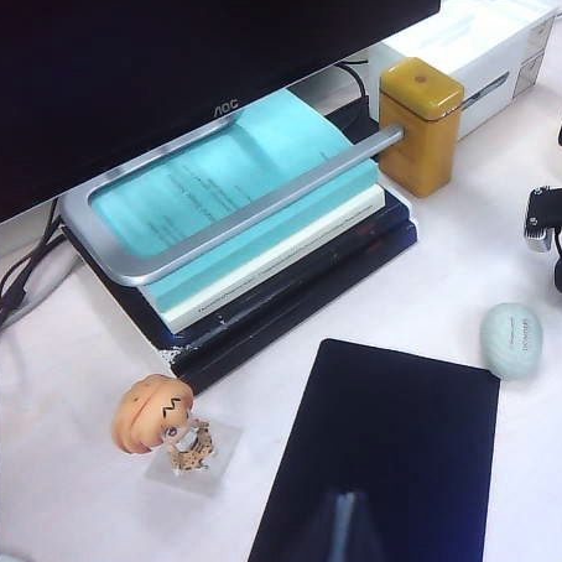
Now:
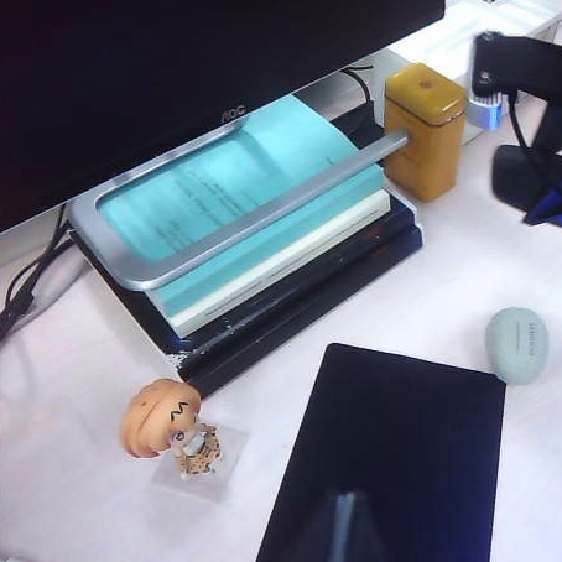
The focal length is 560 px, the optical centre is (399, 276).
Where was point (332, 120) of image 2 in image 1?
[326, 115]
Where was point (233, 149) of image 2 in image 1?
[226, 143]
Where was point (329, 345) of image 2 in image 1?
[324, 341]
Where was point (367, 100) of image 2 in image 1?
[361, 95]
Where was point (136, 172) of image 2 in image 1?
[129, 167]
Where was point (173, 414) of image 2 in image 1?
[166, 410]
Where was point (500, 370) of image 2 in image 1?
[494, 366]
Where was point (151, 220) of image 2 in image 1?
[144, 216]
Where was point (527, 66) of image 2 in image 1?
moved
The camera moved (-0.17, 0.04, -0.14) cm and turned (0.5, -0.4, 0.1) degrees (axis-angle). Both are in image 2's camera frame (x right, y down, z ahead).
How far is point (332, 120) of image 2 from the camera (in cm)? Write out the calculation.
In image 1: (326, 115)
Lens distortion: small
With the camera's turn undone = (326, 115) rotated by (-0.5, 0.4, -0.1) degrees = (330, 121)
Shift in x = 330 - 332 = -2 px, too small to triangulate
Depth ≈ 76.4 cm
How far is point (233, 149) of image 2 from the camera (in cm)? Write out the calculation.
In image 1: (226, 143)
Lens distortion: small
With the camera's turn undone = (226, 143) rotated by (-0.5, 0.4, -0.1) degrees = (230, 149)
Shift in x = 230 - 233 = -3 px, too small to triangulate
Depth ≈ 58.6 cm
